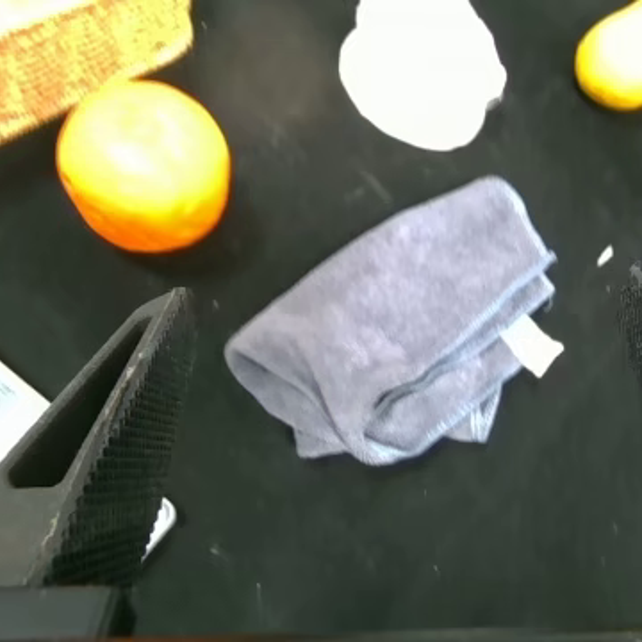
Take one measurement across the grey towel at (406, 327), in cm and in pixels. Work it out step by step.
True span ≈ 12.1 cm
Endpoints: (348, 246), (486, 439)
Span in pixels = √((486 − 348)² + (439 − 246)²) = 237 px
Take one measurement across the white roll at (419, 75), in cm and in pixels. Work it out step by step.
True span ≈ 10.6 cm
Endpoints: (339, 75), (505, 75)
Span in pixels = 505 − 339 = 166 px
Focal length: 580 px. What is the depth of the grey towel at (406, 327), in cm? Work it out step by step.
Depth = focal length × true span ÷ span in pixels = 580 × 12.1 ÷ 237 = 29.6 cm
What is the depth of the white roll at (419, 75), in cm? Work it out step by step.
Depth = focal length × true span ÷ span in pixels = 580 × 10.6 ÷ 166 = 37.0 cm
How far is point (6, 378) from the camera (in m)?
0.237
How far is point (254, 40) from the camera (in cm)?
34.5
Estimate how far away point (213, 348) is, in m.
0.274
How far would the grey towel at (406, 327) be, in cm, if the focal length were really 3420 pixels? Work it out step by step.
Depth = focal length × true span ÷ span in pixels = 3420 × 12.1 ÷ 237 = 174.6 cm
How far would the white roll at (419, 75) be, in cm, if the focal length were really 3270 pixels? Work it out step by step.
Depth = focal length × true span ÷ span in pixels = 3270 × 10.6 ÷ 166 = 208.8 cm
